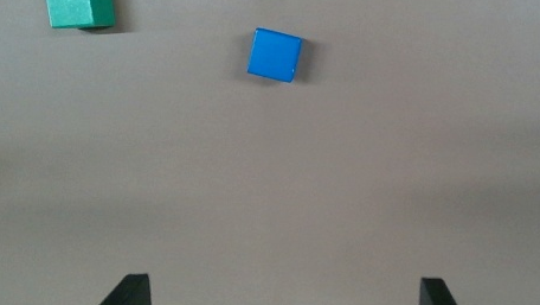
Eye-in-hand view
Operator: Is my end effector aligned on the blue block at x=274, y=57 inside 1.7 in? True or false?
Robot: False
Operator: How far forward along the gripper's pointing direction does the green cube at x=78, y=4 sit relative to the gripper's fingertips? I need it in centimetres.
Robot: Approx. 34.5 cm
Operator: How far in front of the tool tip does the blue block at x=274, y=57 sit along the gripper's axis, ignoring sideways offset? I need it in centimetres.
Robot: Approx. 31.5 cm
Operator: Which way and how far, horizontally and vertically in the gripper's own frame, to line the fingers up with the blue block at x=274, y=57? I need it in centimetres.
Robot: Left by 3.3 cm, then up by 8.9 cm
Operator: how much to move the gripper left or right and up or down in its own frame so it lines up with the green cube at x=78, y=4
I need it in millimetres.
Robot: Left by 245 mm, then up by 147 mm
